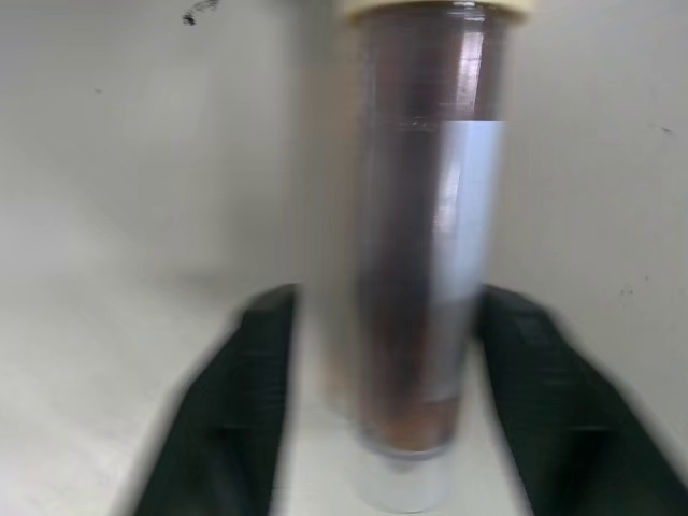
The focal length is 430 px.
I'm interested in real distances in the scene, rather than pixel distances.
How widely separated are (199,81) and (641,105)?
9.2 cm

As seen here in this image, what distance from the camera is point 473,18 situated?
6.5 cm

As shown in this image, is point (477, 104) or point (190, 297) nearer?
point (477, 104)

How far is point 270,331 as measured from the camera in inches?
3.20

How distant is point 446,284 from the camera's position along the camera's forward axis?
3.18 inches

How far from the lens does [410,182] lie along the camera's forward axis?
2.92 inches

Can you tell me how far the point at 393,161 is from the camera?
0.074m

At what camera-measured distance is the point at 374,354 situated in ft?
0.297

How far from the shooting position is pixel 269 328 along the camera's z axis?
8.2 centimetres

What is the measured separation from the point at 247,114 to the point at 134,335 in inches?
2.85

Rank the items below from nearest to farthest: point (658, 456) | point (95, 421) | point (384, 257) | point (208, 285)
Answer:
point (658, 456), point (384, 257), point (208, 285), point (95, 421)

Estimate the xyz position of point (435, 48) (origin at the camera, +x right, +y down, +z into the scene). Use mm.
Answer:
(15, -33, 66)

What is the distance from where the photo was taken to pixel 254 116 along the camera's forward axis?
0.306 feet

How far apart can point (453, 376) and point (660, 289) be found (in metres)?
0.052

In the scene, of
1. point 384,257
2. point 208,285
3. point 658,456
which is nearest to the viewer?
point 658,456

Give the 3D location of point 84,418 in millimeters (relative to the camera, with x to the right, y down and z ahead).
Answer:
(-85, 53, 141)

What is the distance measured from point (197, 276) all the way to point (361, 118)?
6.1 centimetres

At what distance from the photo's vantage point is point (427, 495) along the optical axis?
10.6cm

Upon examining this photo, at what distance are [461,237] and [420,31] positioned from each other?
3.5 cm

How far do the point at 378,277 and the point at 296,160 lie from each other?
0.033 meters

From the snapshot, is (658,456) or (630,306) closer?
(658,456)

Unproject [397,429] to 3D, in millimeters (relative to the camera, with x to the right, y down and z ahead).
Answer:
(12, 38, 94)

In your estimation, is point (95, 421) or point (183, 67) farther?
point (95, 421)
